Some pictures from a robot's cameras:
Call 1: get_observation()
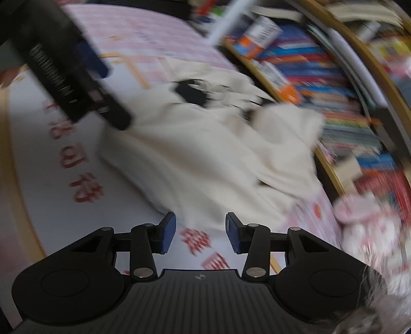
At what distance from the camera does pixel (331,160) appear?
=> 438 millimeters.
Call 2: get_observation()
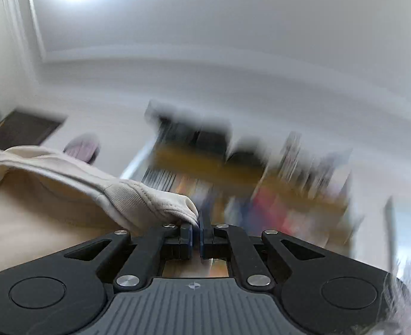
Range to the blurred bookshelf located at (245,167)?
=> 863 millimeters.
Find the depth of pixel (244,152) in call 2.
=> 906 millimeters.
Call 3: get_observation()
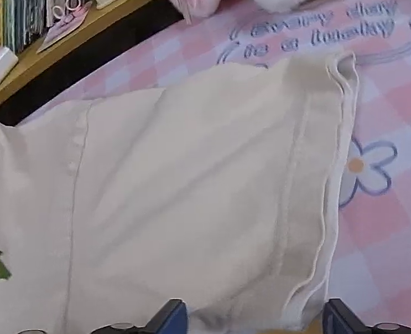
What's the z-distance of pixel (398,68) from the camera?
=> 214 millimeters.
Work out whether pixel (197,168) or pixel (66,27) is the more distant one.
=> Pixel (66,27).
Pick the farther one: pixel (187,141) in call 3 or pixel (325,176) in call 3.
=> Pixel (187,141) in call 3.
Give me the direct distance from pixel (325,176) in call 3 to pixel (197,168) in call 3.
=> 78 millimeters.
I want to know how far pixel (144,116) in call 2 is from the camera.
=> 1289 millimeters.
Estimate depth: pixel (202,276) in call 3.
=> 194 millimeters.
